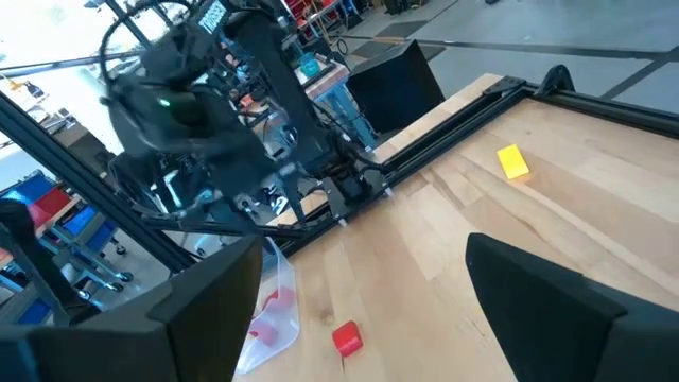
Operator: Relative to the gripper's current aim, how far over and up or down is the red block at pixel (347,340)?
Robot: left: 0.0 centimetres, then down: 27.7 centimetres
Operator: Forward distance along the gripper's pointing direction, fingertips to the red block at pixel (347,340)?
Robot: 24.3 centimetres
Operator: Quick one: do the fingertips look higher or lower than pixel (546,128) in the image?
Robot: lower
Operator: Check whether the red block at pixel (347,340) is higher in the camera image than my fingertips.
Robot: no
